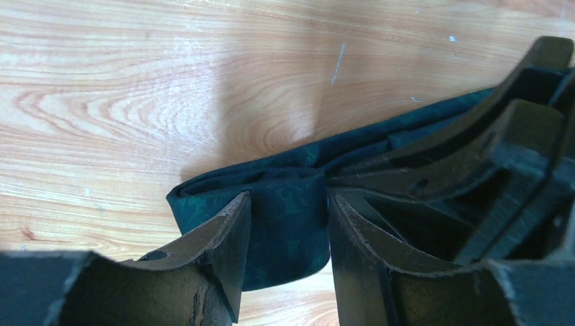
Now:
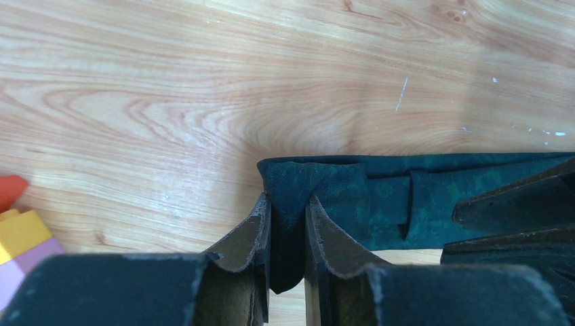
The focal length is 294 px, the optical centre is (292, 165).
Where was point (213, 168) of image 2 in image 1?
[130, 159]
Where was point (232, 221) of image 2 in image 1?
[160, 209]
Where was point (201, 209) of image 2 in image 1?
[126, 200]
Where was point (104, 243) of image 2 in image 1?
[34, 238]
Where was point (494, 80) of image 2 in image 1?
[452, 39]
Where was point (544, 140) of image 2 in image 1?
hidden
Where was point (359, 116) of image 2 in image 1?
[289, 92]
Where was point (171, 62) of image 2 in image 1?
[56, 45]
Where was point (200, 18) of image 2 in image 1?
out of view
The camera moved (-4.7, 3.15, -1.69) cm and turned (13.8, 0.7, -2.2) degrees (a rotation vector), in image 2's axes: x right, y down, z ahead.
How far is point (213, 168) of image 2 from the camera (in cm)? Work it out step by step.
In image 1: (130, 159)
Lens distortion: small
Without the rotation = (130, 159) rotated by (-13.8, -0.7, 2.2) degrees = (121, 225)
Disparity in x = 121 − 213 = -92 px
Pixels from centre = 121 − 292 = -171 px
Depth = (focal length × move right − pixels from centre × move ahead) ÷ disparity = (294 × (-4.7) − (-171) × (-1.69)) ÷ (-92) = (-1381.8 − 288.99) ÷ (-92) = -1670.79 ÷ (-92) = 18.2 cm
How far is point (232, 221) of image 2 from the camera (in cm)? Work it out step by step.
In image 1: (160, 209)
Lens distortion: small
Without the rotation = (160, 209) rotated by (-13.8, -0.7, 2.2) degrees = (143, 280)
Disparity in x = 143 − 232 = -89 px
Pixels from centre = 143 − 292 = -149 px
Depth = (focal length × move right − pixels from centre × move ahead) ÷ disparity = (294 × (-4.7) − (-149) × (-1.69)) ÷ (-89) = (-1381.8 − 251.81) ÷ (-89) = -1633.61 ÷ (-89) = 18.4 cm
